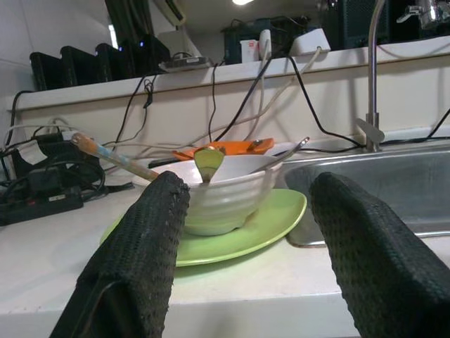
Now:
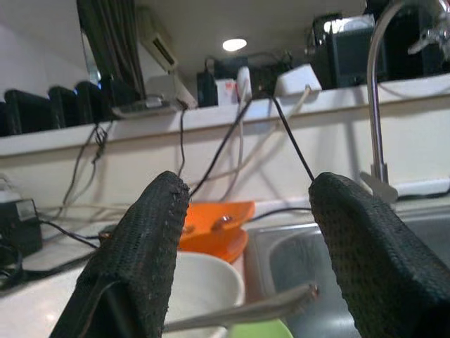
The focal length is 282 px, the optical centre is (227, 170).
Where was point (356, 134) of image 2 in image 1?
[357, 88]
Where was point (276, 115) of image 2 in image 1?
[292, 71]
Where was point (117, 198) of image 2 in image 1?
[159, 139]
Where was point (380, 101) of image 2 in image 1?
[379, 61]
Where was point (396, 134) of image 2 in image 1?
[390, 89]
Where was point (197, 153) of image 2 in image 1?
[226, 103]
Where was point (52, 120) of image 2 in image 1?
[101, 73]
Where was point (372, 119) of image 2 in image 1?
[370, 76]
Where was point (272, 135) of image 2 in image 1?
[287, 88]
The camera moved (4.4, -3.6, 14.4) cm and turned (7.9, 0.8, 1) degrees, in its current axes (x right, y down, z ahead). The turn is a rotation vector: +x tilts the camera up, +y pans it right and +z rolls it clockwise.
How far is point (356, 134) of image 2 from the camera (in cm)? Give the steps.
Match in image 1: (357, 88)
Lens distortion: small
With the camera's turn undone = (357, 88) rotated by (-7.9, -0.8, -1) degrees = (347, 127)
Disparity in x = 347 − 356 = -9 px, too small to triangulate
Estimated depth ≈ 56.5 cm
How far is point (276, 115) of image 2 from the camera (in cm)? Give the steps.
Match in image 1: (292, 71)
Lens distortion: small
With the camera's turn undone = (292, 71) rotated by (-7.9, -0.8, -1) degrees = (284, 112)
Disparity in x = 284 − 276 = 8 px, too small to triangulate
Estimated depth ≈ 54.1 cm
